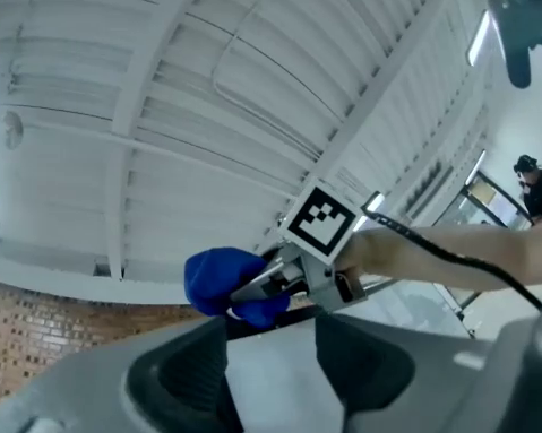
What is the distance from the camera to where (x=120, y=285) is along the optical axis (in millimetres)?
1156

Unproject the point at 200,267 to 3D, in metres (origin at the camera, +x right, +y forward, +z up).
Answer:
(-0.088, 0.198, -0.063)

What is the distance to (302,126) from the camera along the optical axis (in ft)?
4.26

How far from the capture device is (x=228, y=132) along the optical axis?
1.12 metres

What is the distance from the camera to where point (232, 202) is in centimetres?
147.6

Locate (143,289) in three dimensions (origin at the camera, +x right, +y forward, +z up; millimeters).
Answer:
(-1189, 1263, -663)

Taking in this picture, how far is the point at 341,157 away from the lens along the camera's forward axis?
53.85 inches

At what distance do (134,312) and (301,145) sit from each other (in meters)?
2.01

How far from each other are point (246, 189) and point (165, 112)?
0.83m

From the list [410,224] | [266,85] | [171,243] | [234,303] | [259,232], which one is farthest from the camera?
[410,224]

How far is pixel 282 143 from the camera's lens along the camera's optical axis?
1324 millimetres

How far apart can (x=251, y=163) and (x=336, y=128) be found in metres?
0.83

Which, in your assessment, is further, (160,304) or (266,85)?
(160,304)

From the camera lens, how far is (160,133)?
93.1cm

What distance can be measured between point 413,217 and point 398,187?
3.187 feet

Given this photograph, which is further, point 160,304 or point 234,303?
point 160,304

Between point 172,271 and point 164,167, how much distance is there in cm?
117.2

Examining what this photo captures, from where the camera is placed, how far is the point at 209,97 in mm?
936

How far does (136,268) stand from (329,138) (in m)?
2.27

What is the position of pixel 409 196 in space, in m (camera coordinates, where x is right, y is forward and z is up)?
(2.510, 2.675, 0.421)

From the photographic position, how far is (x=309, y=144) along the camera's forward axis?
1.42 m

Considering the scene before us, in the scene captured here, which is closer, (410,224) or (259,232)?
(259,232)

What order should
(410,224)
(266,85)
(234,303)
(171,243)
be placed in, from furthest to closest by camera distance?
1. (410,224)
2. (171,243)
3. (266,85)
4. (234,303)
